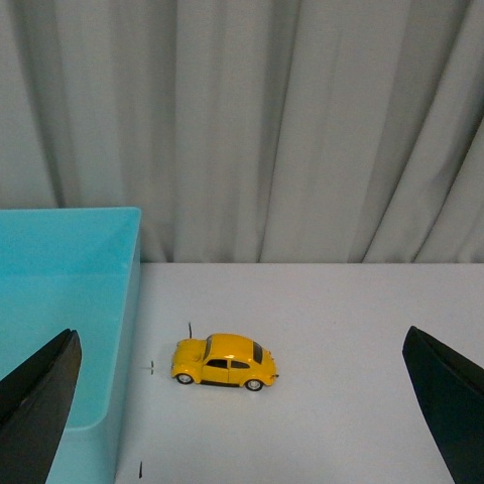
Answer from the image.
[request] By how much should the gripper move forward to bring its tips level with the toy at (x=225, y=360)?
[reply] 204 millimeters.
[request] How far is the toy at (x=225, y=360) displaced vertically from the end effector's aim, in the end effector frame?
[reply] Down 218 millimeters.
